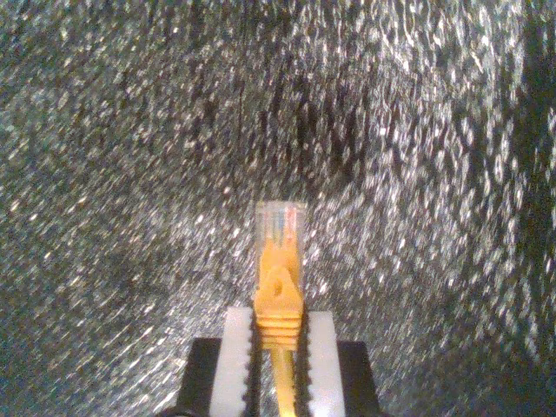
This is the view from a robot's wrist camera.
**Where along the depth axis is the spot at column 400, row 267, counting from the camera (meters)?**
0.284

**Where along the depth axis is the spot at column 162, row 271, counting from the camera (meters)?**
0.271

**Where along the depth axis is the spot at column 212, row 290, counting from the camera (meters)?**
0.277

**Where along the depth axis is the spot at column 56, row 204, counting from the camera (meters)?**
0.256

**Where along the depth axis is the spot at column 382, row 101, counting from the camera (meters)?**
0.254

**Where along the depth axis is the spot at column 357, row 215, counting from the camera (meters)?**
0.273

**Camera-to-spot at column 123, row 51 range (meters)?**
0.238

